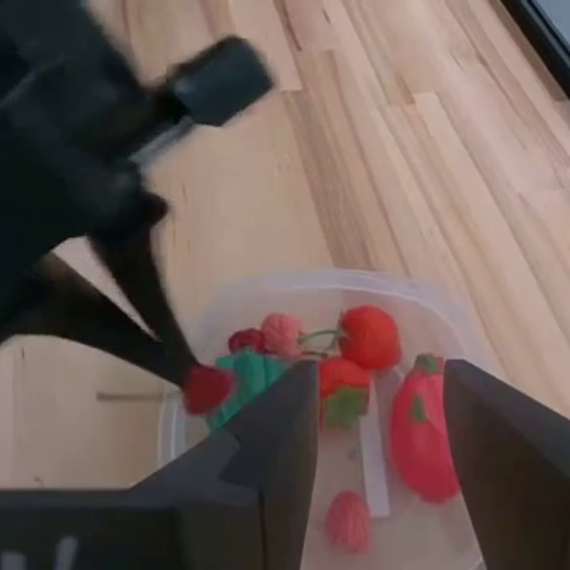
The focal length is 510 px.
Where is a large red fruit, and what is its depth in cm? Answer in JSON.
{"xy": [418, 436], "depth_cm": 25.9}
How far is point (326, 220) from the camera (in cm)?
37.9
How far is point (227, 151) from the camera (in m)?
0.400
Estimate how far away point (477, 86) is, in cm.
48.2
